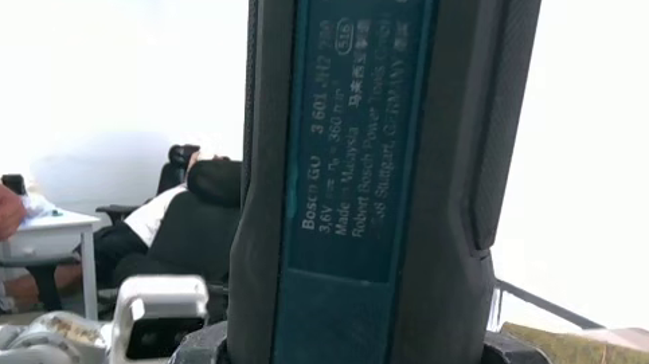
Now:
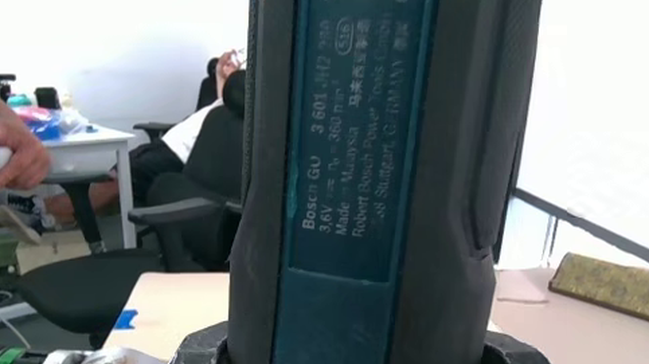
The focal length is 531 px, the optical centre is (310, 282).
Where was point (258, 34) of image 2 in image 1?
on the gripper
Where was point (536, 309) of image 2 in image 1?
out of view
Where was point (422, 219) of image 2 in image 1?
on the gripper
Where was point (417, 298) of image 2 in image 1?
on the gripper
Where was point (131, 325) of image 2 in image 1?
out of view
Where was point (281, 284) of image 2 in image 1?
on the gripper
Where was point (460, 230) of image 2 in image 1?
on the gripper
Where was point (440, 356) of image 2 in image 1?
on the gripper
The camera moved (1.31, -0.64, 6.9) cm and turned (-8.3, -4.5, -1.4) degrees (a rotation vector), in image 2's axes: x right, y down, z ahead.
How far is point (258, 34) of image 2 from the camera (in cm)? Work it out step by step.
In image 1: it moves with the camera, so can't triangulate
Depth ≈ 6.2 cm
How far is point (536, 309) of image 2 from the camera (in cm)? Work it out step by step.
In image 1: out of view, so can't triangulate
Depth ≈ 58.8 cm
